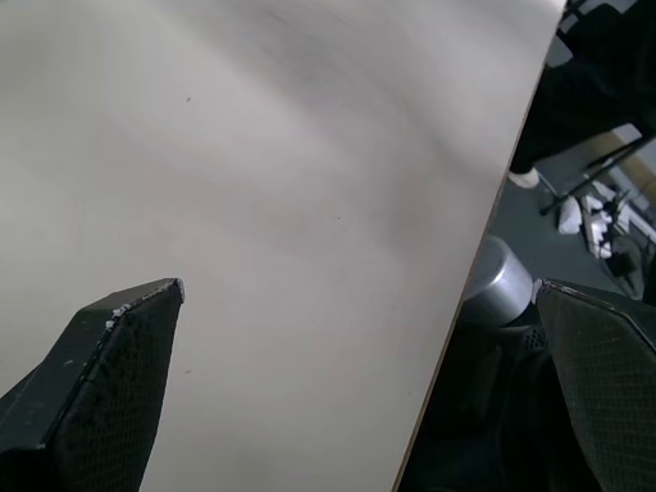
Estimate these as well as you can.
how far is it the spot at pixel (338, 481) to the spot at pixel (383, 181)
a. 2.2 in b. 4.7 in
Answer:
b
I want to know how far the spot at pixel (338, 291) is from the camera.
a. 1.7 in b. 0.9 in c. 6.8 in d. 3.4 in
Answer:
c
What's the distance to the spot at pixel (355, 267) from the camera position?
a. 7.2 in b. 4.2 in
Answer:
a
Is the camera more than 10 in away from the spot at pixel (383, 181)?
a. No b. Yes
Answer:
a
